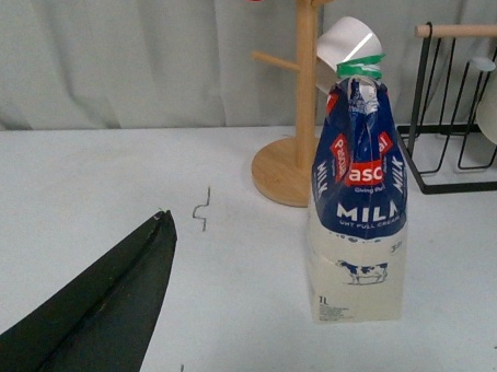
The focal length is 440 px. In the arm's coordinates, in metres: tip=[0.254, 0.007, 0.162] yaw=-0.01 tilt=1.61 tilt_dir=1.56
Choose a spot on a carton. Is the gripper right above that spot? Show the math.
Carton: pixel (359, 216)
Where the gripper would land: below the image
Offset right in the image ≈ 0.029 m
Offset up in the image ≈ 0.138 m
Image right, in the arm's axes = (cos(yaw), sin(yaw)) = (cos(-0.01), sin(-0.01)) = (1.000, -0.010)
Image up, in the arm's axes = (-sin(yaw), cos(yaw)) = (0.010, 1.000)
Move = offset right · image right + offset up · image up = 0.029 · (1.000, -0.010) + 0.138 · (0.010, 1.000) = (0.030, 0.138) m
Goal = tip + move = (0.254, 0.007) + (0.030, 0.138) = (0.284, 0.145) m
Distance to move = √(0.030² + 0.138²) = 0.141 m
Lined up (within 0.02 m)? 0.141 ≥ 0.02, so no
